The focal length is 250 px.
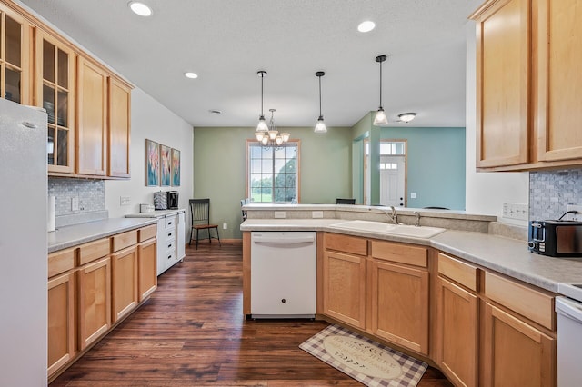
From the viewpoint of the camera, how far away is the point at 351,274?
82.7 inches

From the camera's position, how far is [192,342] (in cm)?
203

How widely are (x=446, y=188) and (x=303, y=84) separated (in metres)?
4.53

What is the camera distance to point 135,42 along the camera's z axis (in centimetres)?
241

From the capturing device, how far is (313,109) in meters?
4.62

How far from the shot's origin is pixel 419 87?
142 inches

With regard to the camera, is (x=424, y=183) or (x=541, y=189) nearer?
(x=541, y=189)

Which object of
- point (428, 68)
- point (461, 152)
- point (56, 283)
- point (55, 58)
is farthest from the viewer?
point (461, 152)

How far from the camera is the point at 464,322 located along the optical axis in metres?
1.41

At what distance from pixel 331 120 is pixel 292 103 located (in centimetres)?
145

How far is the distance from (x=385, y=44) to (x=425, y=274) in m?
2.16

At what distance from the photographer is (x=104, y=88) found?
240cm

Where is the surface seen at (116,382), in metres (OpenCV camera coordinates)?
(-1.12, 1.22, 1.61)

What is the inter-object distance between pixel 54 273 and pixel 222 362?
48.4 inches

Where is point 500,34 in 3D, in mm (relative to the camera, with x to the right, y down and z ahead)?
(1225, -933, 1459)

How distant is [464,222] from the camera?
81.4 inches

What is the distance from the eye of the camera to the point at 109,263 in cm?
201

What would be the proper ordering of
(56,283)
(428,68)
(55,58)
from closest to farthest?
(56,283)
(55,58)
(428,68)

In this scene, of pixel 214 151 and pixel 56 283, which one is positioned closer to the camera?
pixel 56 283

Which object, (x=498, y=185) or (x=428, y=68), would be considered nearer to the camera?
(x=498, y=185)

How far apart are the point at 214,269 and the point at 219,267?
0.34 ft

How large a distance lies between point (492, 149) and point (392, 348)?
1583 millimetres

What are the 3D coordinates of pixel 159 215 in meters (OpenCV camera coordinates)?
(-1.80, 0.30, 3.42)
